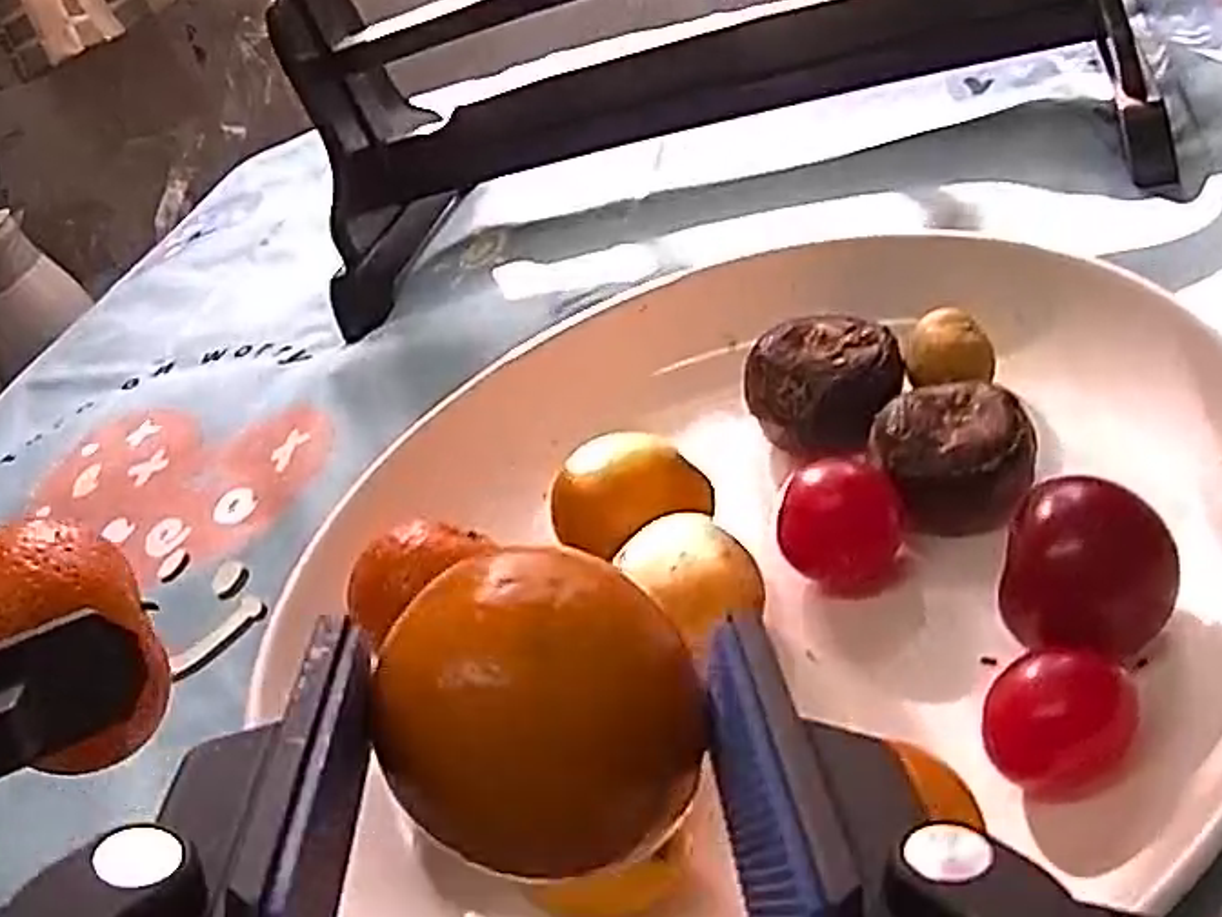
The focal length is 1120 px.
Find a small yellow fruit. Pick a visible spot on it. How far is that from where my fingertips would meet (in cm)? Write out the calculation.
Where the fingertips would meet: pixel (557, 669), depth: about 12.9 cm
Small yellow fruit: pixel (617, 483), depth: about 27.6 cm
Ahead = object depth - fingertip depth = 27.6 - 12.9 = 14.7 cm
Right of the fingertips: about 1.6 cm
Down from the fingertips: about -0.6 cm
Total distance = sqrt(ahead^2 + right^2 + down^2) = sqrt(14.7^2 + 1.6^2 + (-0.6)^2) = 14.8 cm
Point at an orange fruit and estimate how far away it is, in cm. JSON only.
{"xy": [537, 705], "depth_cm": 10.9}
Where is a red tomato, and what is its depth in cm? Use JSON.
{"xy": [1062, 714], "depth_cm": 18.3}
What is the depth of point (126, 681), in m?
0.150
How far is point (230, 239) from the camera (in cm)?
66.8
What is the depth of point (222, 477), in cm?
42.9
